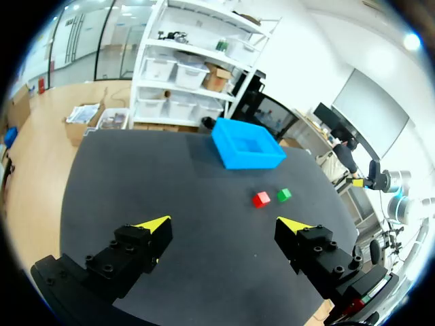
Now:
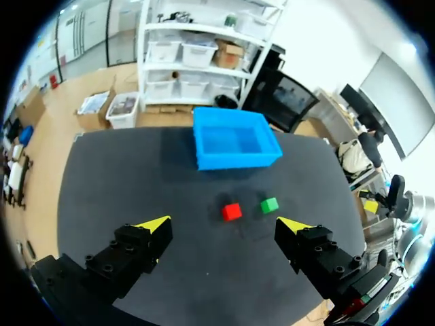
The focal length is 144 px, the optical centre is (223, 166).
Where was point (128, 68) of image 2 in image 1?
[114, 84]
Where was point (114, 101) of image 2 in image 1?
[103, 115]
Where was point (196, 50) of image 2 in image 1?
[189, 71]
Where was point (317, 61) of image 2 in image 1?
[293, 83]
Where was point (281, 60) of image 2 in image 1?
[261, 84]
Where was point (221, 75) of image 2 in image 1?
[207, 97]
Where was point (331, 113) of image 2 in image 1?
[305, 131]
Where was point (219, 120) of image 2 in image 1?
[232, 130]
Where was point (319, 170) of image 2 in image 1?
[309, 173]
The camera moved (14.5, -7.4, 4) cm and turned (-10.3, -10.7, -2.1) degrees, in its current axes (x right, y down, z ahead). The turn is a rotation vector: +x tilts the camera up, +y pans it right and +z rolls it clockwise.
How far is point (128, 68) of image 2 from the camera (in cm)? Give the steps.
In image 1: (114, 84)
Lens distortion: too large to triangulate
Depth by eye ≈ 177.7 cm
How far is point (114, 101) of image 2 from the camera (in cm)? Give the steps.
In image 1: (103, 115)
Lens distortion: too large to triangulate
Depth by eye ≈ 106.3 cm
